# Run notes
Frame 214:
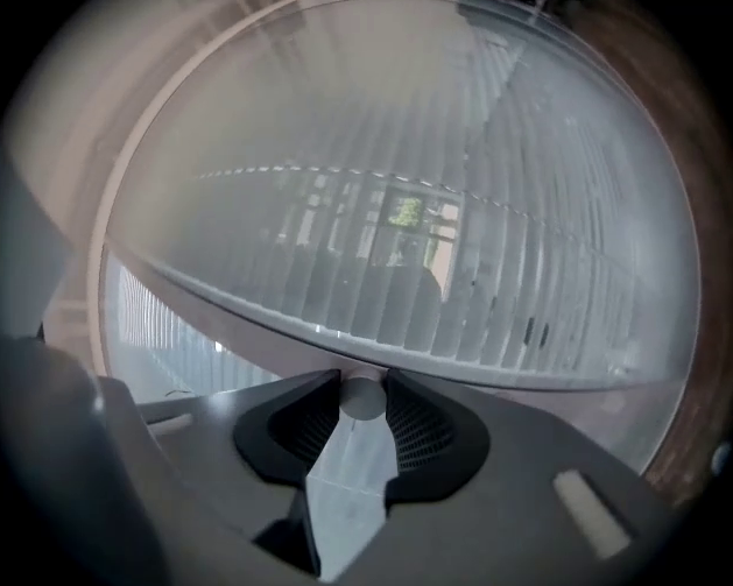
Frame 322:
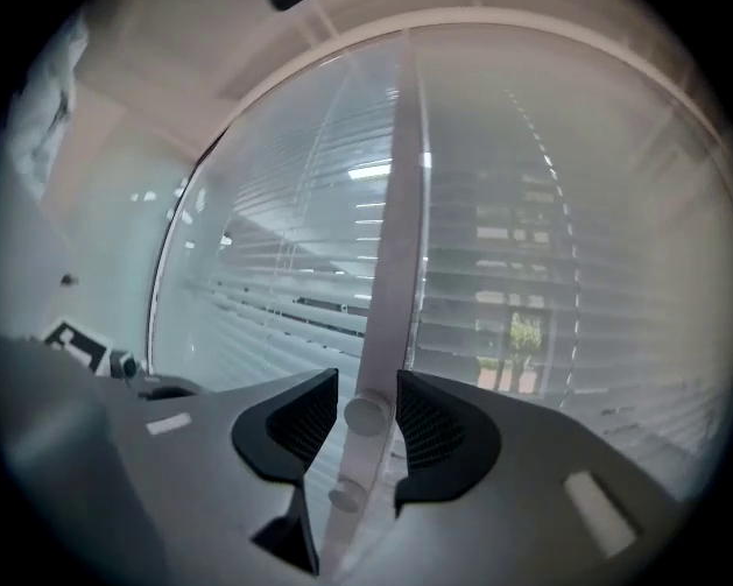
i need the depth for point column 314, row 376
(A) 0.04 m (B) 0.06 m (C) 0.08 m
C
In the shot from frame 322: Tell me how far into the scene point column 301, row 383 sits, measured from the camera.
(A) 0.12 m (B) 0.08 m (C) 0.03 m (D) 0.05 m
B
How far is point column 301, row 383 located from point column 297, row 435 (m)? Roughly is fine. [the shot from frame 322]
0.02 m
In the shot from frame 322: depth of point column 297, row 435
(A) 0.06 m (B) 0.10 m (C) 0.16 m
A
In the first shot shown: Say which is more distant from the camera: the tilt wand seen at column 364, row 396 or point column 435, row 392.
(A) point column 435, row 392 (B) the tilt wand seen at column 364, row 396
B
